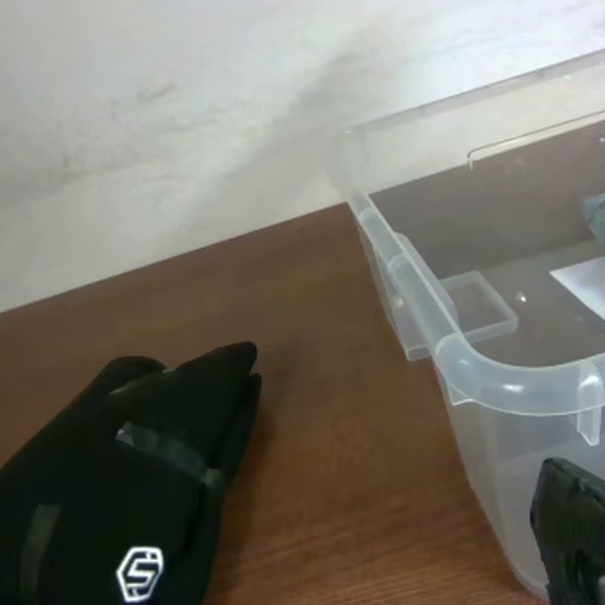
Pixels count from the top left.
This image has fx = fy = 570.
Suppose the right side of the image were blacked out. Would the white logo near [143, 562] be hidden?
no
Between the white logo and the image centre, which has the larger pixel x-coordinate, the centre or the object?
the centre
